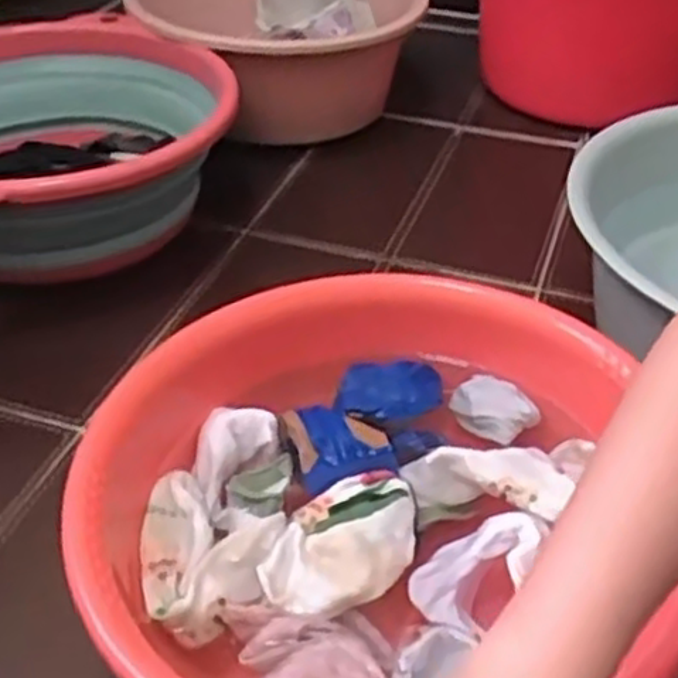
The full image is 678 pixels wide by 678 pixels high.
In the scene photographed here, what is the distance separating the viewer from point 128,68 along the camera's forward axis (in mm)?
990

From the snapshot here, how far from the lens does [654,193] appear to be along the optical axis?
0.816 m

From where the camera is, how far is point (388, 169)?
1.032m

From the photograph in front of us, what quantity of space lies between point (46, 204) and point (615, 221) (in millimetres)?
488

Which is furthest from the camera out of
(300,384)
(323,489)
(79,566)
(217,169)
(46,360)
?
(217,169)

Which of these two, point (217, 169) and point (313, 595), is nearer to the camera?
point (313, 595)

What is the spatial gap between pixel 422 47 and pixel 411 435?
2.543ft

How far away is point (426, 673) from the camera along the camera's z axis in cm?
48.6

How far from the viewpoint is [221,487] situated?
586 millimetres

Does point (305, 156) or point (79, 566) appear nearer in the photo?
point (79, 566)

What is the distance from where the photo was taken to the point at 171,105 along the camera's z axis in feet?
3.224

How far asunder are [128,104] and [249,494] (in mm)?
581

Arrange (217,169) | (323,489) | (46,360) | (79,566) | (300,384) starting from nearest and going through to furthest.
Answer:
(79,566) < (323,489) < (300,384) < (46,360) < (217,169)

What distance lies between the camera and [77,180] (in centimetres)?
73.5

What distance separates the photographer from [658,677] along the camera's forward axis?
415 mm

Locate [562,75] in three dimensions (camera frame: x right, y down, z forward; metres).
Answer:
(0.251, -0.295, 1.002)

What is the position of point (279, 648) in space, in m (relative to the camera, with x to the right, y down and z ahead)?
(-0.031, 0.166, 0.496)

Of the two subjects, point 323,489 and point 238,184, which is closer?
point 323,489

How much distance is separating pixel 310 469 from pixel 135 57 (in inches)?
23.42

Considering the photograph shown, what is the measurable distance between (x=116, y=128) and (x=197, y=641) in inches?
25.96

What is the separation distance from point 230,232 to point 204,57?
0.182m

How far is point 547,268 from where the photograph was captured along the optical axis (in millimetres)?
846

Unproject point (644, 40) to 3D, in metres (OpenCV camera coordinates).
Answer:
(0.345, -0.337, 1.002)
